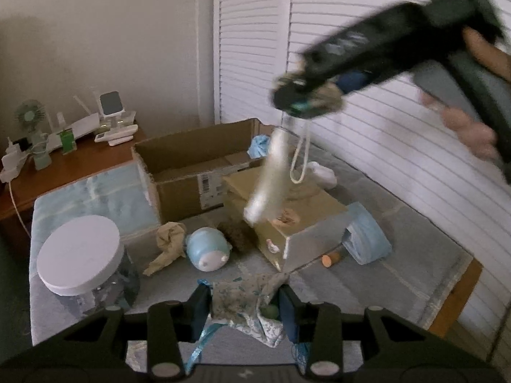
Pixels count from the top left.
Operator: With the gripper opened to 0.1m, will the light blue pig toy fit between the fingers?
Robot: yep
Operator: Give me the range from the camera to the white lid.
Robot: ~0.223m
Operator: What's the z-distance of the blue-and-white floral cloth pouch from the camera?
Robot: ~0.136m
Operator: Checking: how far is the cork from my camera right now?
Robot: ~0.299m
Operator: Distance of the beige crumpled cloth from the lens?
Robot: ~0.298m
